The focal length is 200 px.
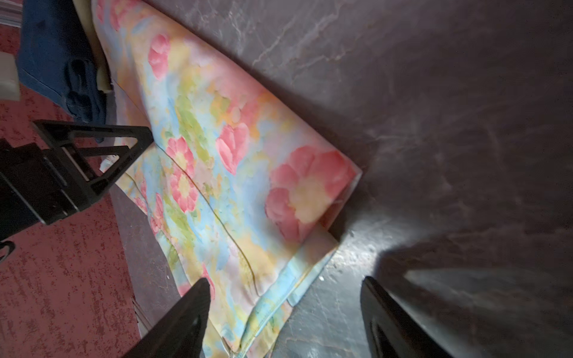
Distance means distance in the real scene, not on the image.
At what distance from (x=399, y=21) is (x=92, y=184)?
8.72 inches

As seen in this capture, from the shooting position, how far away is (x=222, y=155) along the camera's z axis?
0.129 metres

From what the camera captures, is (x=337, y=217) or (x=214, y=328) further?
(x=214, y=328)

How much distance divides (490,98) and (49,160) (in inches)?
9.76

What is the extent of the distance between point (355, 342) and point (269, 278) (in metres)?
0.058

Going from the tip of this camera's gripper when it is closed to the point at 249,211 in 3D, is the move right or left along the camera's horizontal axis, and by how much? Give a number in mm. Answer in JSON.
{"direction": "left", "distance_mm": 20}

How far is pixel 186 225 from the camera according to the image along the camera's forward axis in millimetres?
195

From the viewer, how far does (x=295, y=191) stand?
0.310ft

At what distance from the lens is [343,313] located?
11.4 cm

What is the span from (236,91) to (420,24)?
0.291 ft

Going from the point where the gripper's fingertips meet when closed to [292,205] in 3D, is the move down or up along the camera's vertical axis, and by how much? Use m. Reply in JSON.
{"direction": "up", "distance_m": 0.037}

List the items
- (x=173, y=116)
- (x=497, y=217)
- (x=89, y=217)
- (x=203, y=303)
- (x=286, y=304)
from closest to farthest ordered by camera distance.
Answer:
1. (x=497, y=217)
2. (x=203, y=303)
3. (x=286, y=304)
4. (x=173, y=116)
5. (x=89, y=217)

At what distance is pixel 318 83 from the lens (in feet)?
0.329

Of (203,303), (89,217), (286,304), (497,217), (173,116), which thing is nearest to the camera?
(497,217)

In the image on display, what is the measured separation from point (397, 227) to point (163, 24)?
0.211m

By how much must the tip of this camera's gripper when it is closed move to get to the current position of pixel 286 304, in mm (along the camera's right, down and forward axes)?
(1, 25, 30)

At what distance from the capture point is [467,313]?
78mm

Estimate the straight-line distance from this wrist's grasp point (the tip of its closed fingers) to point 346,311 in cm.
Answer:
4.5

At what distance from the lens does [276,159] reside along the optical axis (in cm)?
10.0

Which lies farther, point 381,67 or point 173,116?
point 173,116

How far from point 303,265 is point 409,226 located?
0.051 meters

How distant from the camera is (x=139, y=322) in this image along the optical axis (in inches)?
22.72

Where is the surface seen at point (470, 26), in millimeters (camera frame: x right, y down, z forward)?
(60, -44, 64)

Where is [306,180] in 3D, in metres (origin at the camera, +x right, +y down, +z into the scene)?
(0.011, 0.002, 0.091)

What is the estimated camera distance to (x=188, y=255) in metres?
0.205

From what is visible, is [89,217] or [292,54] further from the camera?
[89,217]

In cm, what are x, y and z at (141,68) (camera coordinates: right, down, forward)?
(-12.4, -8.8, 17.7)
